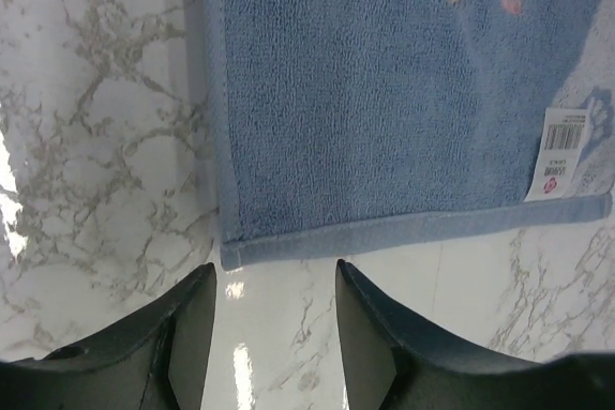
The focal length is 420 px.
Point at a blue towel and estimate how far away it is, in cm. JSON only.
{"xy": [380, 103], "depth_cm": 17.8}
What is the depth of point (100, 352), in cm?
7.5
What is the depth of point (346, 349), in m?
0.12
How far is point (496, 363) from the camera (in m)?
0.07
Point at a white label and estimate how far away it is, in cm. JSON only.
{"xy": [564, 137], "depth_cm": 22.7}
